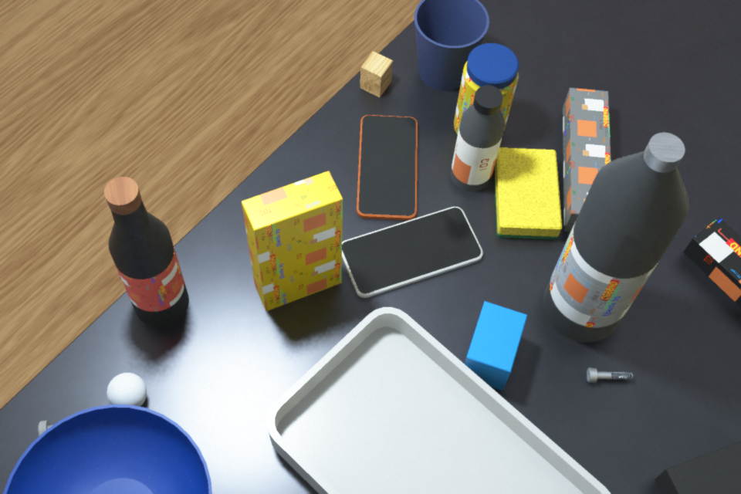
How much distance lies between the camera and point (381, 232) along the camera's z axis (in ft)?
3.612

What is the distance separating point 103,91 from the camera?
86.28 inches

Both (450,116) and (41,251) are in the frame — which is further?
(41,251)

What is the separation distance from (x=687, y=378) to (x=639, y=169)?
31.9 cm

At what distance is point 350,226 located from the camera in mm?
1113

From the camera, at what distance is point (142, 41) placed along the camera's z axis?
226.5cm

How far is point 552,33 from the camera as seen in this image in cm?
126.4

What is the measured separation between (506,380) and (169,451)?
350 millimetres

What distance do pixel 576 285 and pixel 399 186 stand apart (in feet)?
0.865

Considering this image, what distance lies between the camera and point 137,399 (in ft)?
3.196

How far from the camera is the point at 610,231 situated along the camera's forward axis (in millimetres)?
859

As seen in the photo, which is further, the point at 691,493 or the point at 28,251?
the point at 28,251

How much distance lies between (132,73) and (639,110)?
53.71 inches

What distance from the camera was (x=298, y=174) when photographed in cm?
114.4

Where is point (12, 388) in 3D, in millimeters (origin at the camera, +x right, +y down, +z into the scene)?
(-687, 272, 1846)

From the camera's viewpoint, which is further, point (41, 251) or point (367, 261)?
point (41, 251)

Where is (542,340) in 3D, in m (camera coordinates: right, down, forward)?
(0.188, 0.102, 1.053)

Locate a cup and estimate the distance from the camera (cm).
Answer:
(448,30), 120.8 cm
